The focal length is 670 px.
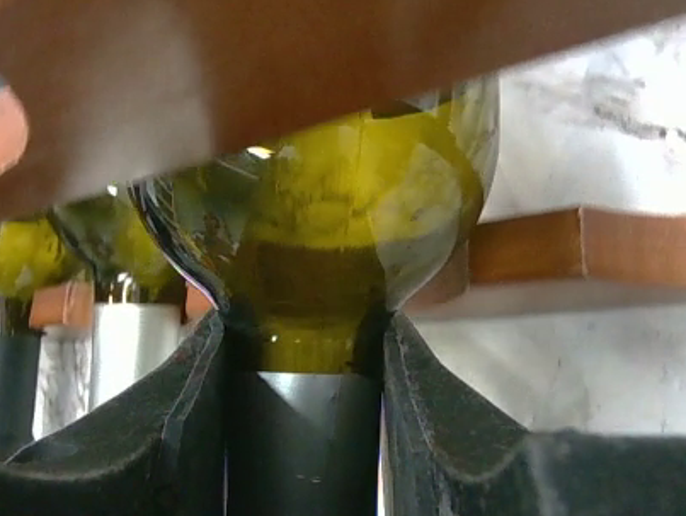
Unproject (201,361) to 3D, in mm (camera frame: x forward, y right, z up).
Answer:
(111, -24, -17)

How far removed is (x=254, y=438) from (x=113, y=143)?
54 mm

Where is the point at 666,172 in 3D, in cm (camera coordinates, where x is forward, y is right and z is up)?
(16.6, 8.1, 2.1)

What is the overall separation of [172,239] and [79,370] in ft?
0.710

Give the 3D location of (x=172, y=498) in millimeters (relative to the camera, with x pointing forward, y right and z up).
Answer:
(84, -21, -30)

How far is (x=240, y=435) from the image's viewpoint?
11.6 cm

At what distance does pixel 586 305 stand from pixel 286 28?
0.390ft

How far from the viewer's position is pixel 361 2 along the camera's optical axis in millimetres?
64

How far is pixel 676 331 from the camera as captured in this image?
0.155 metres

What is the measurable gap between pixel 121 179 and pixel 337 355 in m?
0.046

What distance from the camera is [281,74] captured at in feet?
0.252

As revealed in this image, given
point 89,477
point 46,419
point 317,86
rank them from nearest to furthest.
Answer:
point 89,477 → point 317,86 → point 46,419

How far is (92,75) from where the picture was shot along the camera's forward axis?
7.6 cm

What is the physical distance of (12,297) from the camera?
26.9 centimetres

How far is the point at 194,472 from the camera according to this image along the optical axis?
0.313 feet

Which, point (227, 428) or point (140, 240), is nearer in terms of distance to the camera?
point (227, 428)

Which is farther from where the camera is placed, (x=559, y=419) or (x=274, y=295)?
(x=559, y=419)

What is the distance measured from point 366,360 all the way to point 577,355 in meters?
0.074

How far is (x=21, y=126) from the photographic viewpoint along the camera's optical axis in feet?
0.318

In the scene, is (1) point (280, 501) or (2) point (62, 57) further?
(1) point (280, 501)

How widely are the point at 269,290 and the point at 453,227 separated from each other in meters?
0.033

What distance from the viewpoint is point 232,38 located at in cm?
7.0

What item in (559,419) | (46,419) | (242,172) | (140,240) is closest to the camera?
(242,172)
